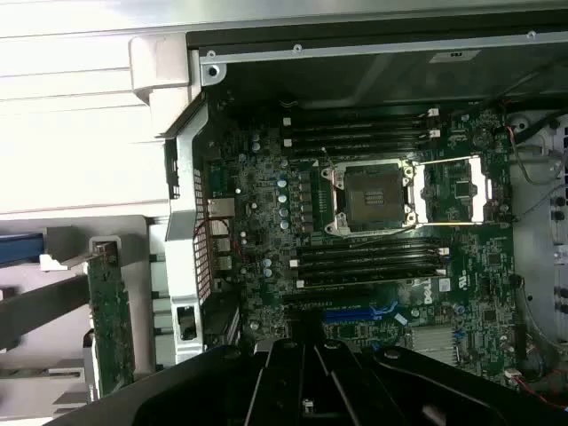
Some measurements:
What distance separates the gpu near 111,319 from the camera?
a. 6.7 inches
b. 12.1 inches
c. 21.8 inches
b

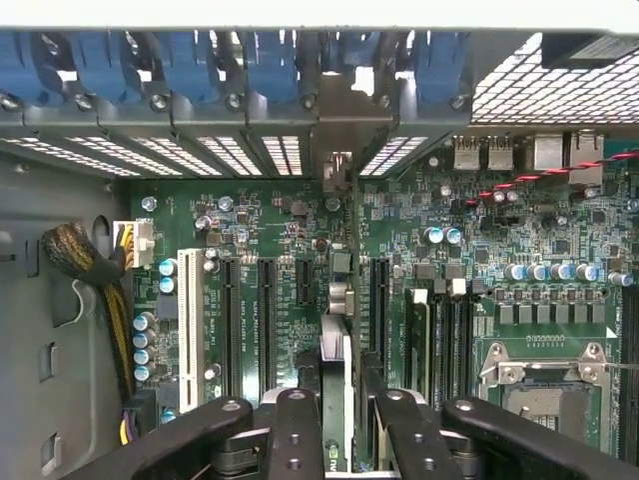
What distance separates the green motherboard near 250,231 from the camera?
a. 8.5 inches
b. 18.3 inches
a

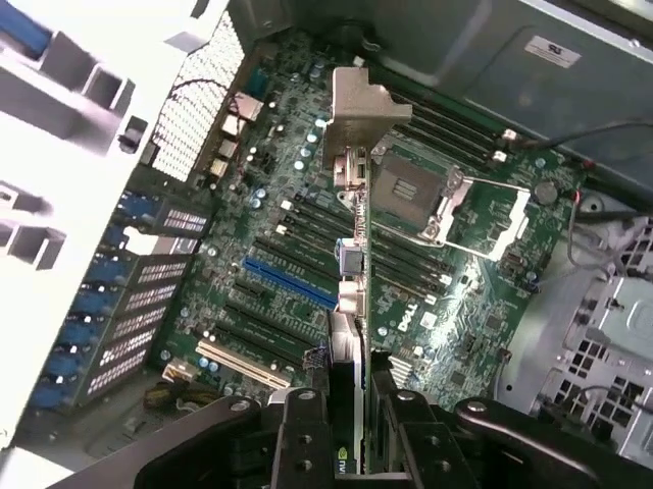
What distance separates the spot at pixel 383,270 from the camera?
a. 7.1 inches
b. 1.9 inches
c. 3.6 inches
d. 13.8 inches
d

